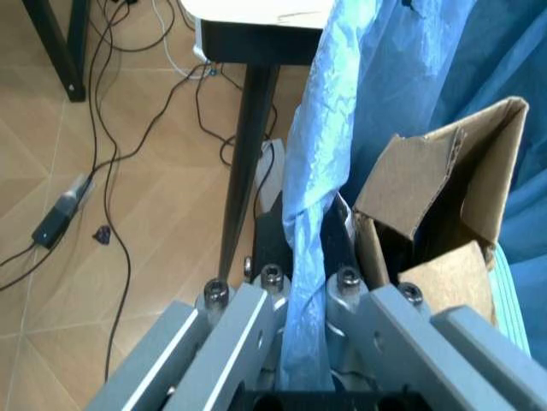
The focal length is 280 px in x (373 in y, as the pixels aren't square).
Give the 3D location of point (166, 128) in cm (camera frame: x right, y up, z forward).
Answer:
(-38.7, 22.2, 101.3)

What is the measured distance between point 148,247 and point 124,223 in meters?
0.104

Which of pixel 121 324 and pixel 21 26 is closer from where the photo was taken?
pixel 121 324

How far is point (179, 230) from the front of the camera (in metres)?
0.887

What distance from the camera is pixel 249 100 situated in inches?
15.04

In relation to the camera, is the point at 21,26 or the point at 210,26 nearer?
the point at 210,26

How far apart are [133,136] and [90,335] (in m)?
0.508

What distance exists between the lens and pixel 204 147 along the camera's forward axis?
1.002 metres

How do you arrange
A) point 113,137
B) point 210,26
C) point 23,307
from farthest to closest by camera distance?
point 113,137 > point 23,307 > point 210,26

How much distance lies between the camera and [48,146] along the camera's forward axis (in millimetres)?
937

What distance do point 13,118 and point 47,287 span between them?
518 mm

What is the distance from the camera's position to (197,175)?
0.959 meters

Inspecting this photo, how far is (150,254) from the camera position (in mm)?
850

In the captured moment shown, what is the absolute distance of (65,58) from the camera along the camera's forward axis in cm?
90.2

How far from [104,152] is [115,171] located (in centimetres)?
7.4

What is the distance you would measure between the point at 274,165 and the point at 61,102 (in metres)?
0.804

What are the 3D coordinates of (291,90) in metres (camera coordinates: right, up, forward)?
(0.084, 0.385, 1.200)

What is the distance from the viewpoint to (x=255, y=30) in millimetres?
265

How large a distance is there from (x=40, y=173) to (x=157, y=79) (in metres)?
0.467

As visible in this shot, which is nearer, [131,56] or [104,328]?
[104,328]

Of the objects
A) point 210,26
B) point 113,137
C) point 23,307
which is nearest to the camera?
point 210,26

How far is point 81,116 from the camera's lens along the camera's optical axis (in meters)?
0.992

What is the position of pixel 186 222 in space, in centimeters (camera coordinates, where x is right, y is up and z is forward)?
(-27.6, -3.3, 89.9)
